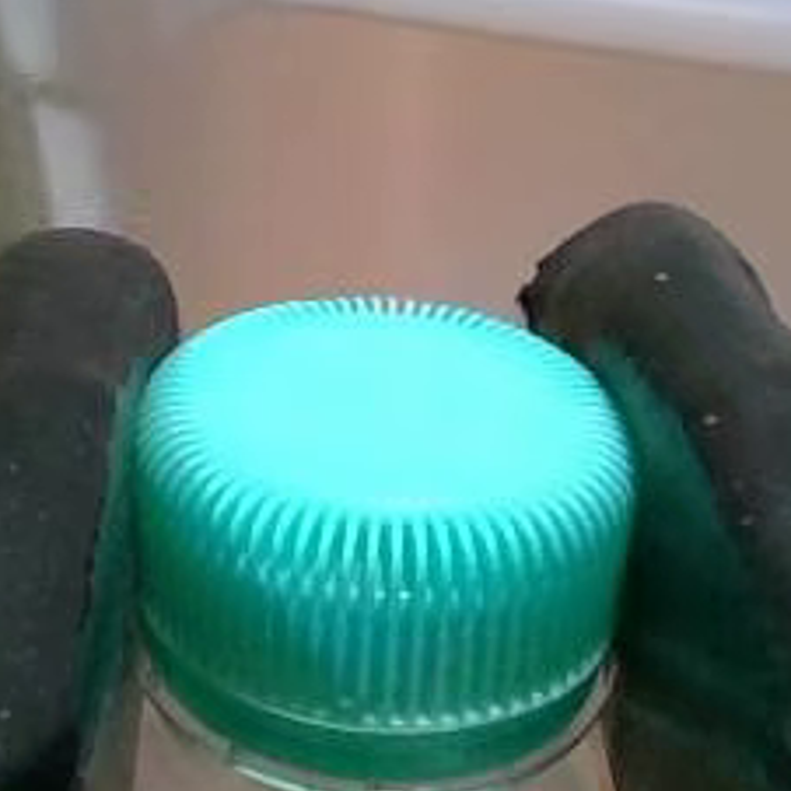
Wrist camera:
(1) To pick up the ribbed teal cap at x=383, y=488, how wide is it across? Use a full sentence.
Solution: The width across the ribbed teal cap at x=383, y=488 works out to 0.025 m.
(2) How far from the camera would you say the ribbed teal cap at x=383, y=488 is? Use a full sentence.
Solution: The distance between the camera and the ribbed teal cap at x=383, y=488 comes out to 0.072 m.
